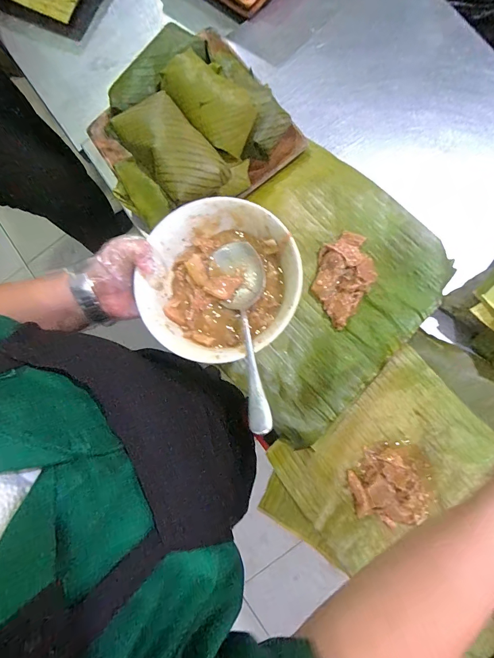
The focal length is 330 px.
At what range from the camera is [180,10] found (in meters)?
0.595

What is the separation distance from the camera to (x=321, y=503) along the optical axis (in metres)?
0.436

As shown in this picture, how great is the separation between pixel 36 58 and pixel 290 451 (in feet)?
2.862

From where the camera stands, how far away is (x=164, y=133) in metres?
0.410

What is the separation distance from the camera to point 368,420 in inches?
17.93

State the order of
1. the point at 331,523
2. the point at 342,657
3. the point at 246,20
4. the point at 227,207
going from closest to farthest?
1. the point at 342,657
2. the point at 227,207
3. the point at 331,523
4. the point at 246,20

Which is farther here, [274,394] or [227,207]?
[274,394]

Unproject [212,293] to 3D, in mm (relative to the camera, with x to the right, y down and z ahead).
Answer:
(-38, -39, 368)

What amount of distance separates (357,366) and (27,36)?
884 millimetres

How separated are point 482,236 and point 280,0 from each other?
51.2 centimetres

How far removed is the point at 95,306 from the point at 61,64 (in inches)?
23.15

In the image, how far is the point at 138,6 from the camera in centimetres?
60.8

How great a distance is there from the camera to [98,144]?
54.8 centimetres

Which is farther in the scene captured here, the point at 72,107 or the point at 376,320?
the point at 72,107

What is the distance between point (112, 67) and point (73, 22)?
0.130 metres

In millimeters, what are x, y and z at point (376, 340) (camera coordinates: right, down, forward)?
(175, 16, 453)

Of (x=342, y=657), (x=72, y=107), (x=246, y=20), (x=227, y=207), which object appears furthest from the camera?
(x=72, y=107)

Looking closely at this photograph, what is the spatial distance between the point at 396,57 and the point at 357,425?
555mm

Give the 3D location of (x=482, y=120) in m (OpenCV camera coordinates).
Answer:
(0.354, -0.313, 0.502)

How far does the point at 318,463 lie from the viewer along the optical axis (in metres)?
0.453

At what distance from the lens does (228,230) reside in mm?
385

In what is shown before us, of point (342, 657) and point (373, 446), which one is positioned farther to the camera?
point (373, 446)

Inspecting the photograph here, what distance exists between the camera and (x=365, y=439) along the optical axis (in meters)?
0.454
